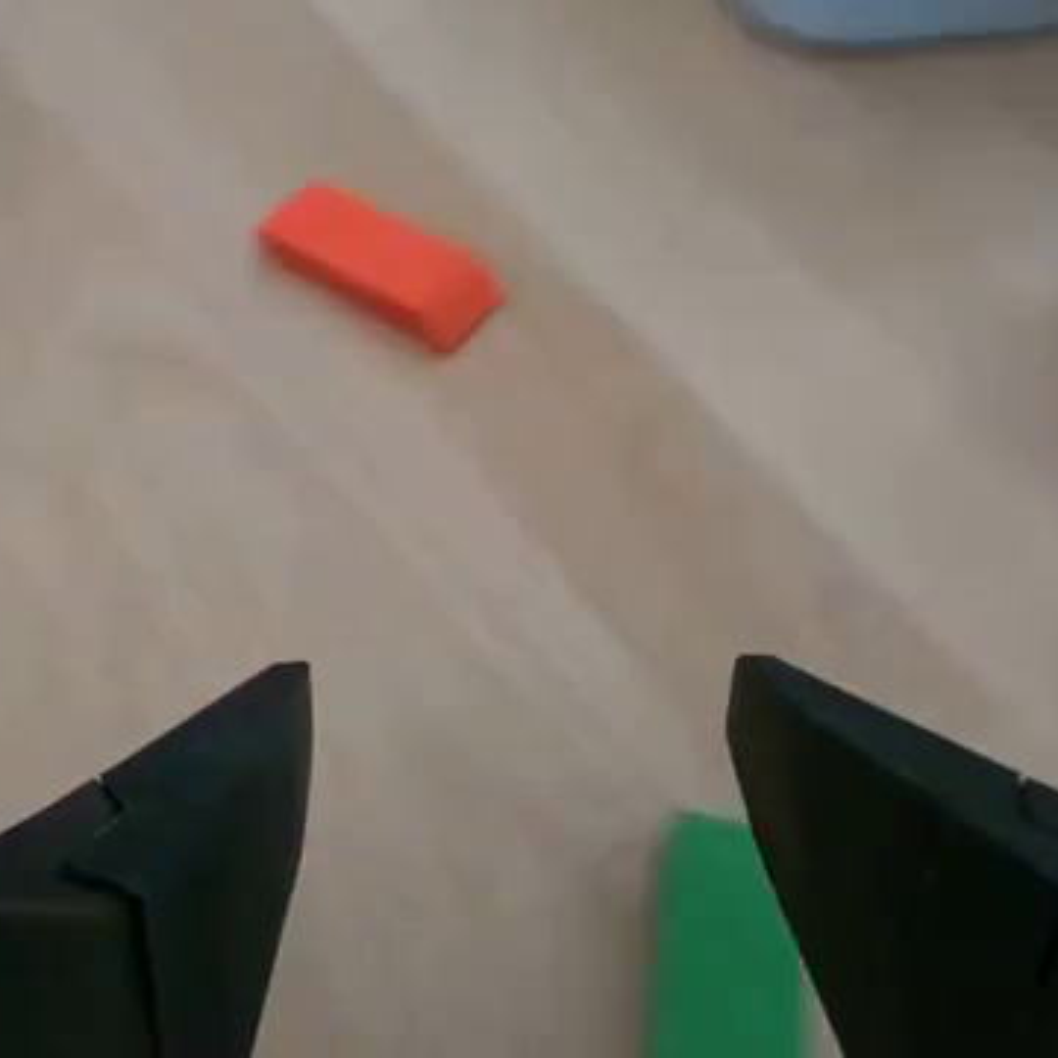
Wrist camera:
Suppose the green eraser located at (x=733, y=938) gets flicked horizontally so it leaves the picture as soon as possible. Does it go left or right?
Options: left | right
right
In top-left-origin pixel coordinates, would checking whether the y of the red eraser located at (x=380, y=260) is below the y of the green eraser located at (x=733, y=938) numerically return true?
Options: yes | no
yes
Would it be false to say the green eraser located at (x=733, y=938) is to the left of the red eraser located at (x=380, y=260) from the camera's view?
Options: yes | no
yes
